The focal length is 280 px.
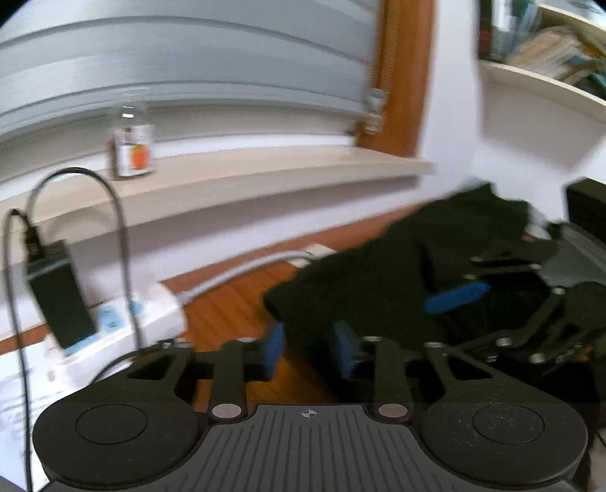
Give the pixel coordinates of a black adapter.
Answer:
(57, 291)

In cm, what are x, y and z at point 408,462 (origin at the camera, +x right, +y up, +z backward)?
(2.0, -3.9, -4.3)

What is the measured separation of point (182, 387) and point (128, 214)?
0.17m

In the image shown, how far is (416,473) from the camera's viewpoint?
0.130 ft

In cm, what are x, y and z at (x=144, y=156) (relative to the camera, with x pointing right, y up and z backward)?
(-14.6, 9.2, -21.2)

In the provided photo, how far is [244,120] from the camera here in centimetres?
34.4

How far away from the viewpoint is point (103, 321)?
0.564 feet

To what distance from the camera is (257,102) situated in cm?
31.9

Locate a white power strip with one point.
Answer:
[125, 322]

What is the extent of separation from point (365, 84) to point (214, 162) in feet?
1.06

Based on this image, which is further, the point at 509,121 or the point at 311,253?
the point at 509,121

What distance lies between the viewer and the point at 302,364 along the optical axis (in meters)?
0.20

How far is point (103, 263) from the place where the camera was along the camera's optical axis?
22.0 cm

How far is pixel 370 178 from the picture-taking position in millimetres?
384

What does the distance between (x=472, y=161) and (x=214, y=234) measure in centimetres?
90.8

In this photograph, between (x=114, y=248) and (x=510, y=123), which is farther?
(x=510, y=123)

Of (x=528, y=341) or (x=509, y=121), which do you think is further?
(x=509, y=121)

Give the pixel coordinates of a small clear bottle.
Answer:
(133, 146)

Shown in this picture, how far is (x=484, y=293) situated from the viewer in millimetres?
209

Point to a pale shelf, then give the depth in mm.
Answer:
[265,174], 262 mm

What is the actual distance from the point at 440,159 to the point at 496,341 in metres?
0.60
